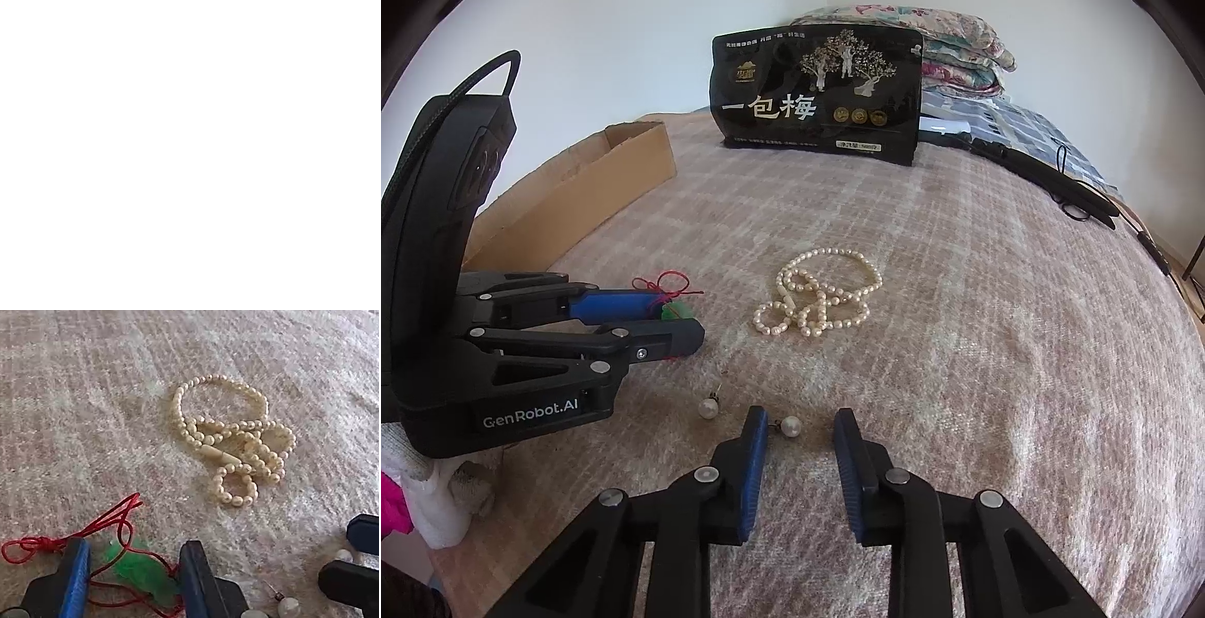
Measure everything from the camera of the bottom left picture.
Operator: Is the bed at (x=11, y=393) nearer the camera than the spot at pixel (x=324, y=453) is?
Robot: Yep
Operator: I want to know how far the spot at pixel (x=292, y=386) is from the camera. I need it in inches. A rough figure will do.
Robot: 8 in
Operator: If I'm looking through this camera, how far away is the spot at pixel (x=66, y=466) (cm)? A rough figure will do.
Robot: 14 cm
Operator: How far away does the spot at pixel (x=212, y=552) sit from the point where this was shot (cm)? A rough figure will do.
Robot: 13 cm
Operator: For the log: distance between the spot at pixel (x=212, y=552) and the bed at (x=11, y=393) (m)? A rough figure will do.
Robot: 0.11 m
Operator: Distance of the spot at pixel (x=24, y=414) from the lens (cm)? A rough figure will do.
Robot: 15 cm
